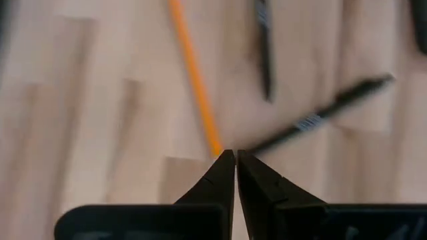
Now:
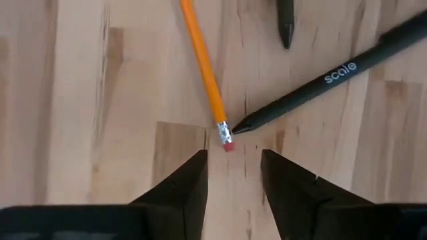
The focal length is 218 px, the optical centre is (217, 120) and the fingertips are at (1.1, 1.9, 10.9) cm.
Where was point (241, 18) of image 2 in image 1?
[233, 77]
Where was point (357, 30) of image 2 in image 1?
[319, 91]
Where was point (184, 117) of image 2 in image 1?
[186, 153]
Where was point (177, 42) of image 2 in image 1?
[183, 95]
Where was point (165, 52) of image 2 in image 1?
[173, 102]
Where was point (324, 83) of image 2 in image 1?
[297, 129]
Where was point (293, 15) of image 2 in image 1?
[273, 78]
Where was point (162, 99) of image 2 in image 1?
[169, 138]
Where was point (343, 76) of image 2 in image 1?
[311, 124]
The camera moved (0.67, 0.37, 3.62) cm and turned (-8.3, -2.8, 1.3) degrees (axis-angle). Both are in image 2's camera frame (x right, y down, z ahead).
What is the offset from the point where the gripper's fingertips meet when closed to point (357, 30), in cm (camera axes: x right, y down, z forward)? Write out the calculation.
Same point in image 1: (319, 91)
Lens distortion: small
Corrected for the turn = (319, 91) rotated by (8.3, 2.8, -1.3) degrees = (335, 54)
Shift in y = 54 - 30 = 24 px
Pixels from centre = 54 - 120 = -66 px
Depth = (focal length * move down - pixels from centre * move ahead) / shift = (218 * 0.37 - (-66) * 3.62) / 24 = (80.66 - (-238.92)) / 24 = 319.58 / 24 = 13.3 cm
Right of the camera ~ 8.7 cm
Down from the camera ~ -5.6 cm
Offset = (right, down, depth) - fingertips = (8.7, -5.6, 13.3) - (1.1, 1.9, 10.9) = (7.6, -7.5, 2.4) cm
Is that point where the fingertips would close? no
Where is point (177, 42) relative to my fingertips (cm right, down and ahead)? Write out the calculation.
Same point in image 1: (183, 95)
Lens distortion: small
Corrected for the turn = (183, 95) rotated by (8.3, 2.8, -1.3) degrees = (192, 63)
Shift in y = 63 - 42 = 21 px
Pixels from centre = 63 - 120 = -57 px
Depth = (focal length * move down - pixels from centre * move ahead) / shift = (218 * 0.37 - (-57) * 3.62) / 21 = (80.66 - (-206.34)) / 21 = 287 / 21 = 13.7 cm
Right of the camera = (x - centre x) * depth / focal length = (177 - 217) * 13.7 / 218 = -2.5 cm
Down from the camera = (y - centre y) * depth / focal length = (42 - 120) * 13.7 / 218 = -4.9 cm
Offset = (right, down, depth) - fingertips = (-2.5, -4.9, 13.7) - (1.1, 1.9, 10.9) = (-3.6, -6.8, 2.8) cm
Is that point where the fingertips would close? no
